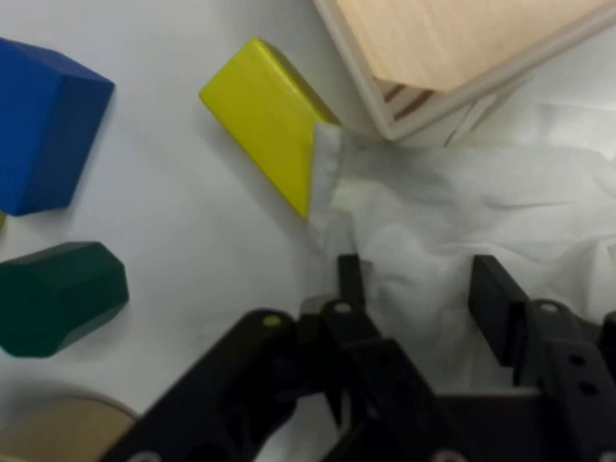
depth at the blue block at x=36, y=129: 18 cm
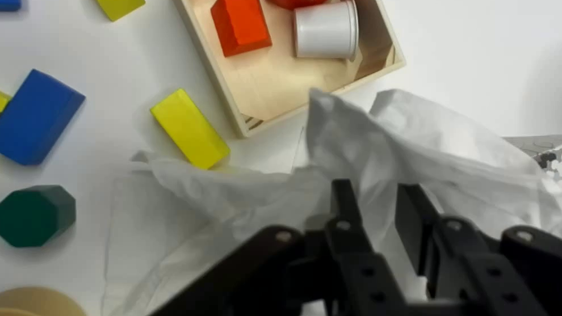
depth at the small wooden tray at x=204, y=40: 28 cm
